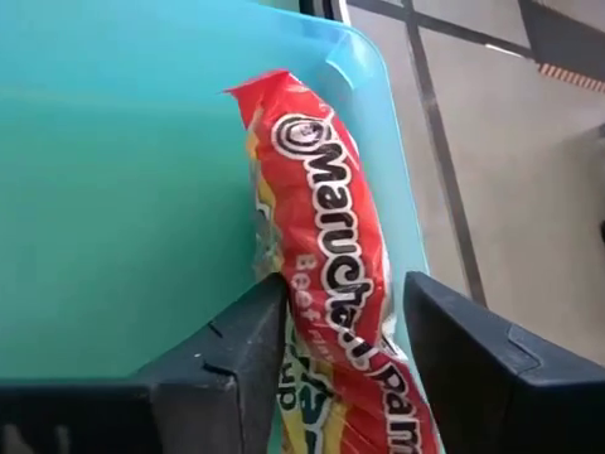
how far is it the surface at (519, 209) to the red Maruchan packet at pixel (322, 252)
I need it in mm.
1726 millimetres
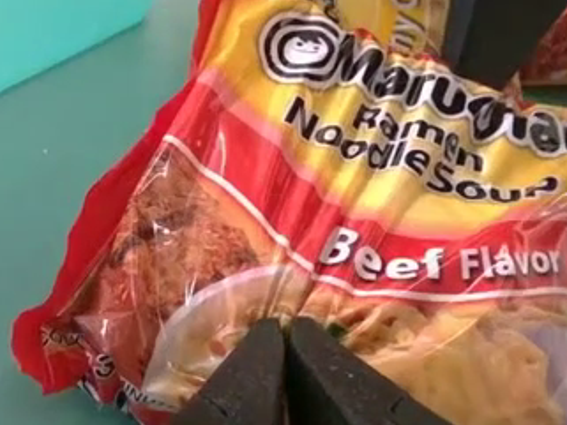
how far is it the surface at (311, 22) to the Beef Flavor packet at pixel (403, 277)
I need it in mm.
61 millimetres
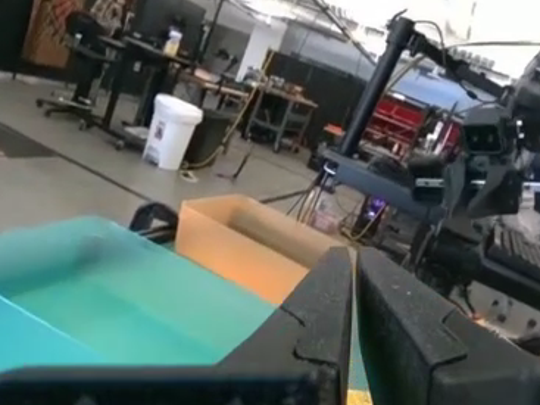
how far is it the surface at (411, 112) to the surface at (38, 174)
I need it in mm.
3129 millimetres
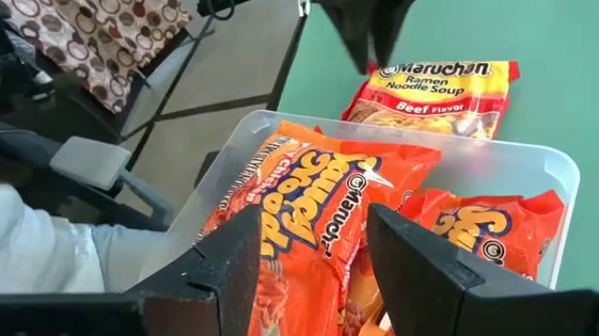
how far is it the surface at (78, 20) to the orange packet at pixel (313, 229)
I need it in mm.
3055 millimetres
